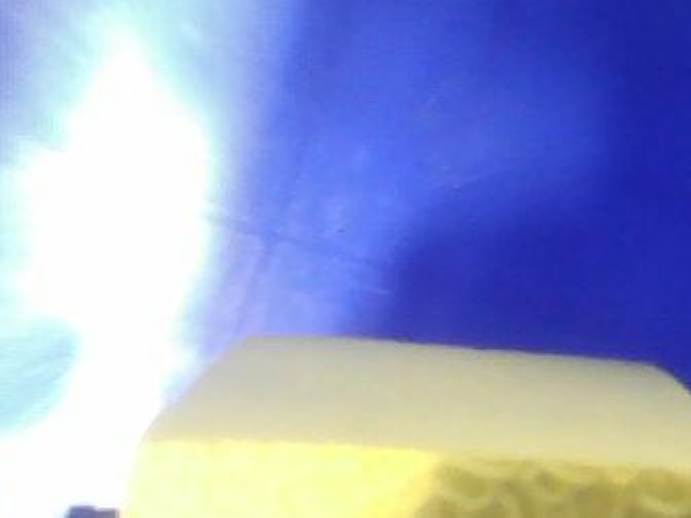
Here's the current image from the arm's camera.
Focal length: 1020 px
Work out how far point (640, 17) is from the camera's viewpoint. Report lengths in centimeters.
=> 20.6 centimeters or so.
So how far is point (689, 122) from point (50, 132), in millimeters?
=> It's about 127 millimeters.
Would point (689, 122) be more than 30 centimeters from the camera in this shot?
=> no
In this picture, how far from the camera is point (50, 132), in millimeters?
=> About 206 millimeters from the camera.
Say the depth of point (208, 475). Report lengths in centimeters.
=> Somewhere near 8.3 centimeters.
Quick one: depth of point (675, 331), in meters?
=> I'd estimate 0.197 meters.
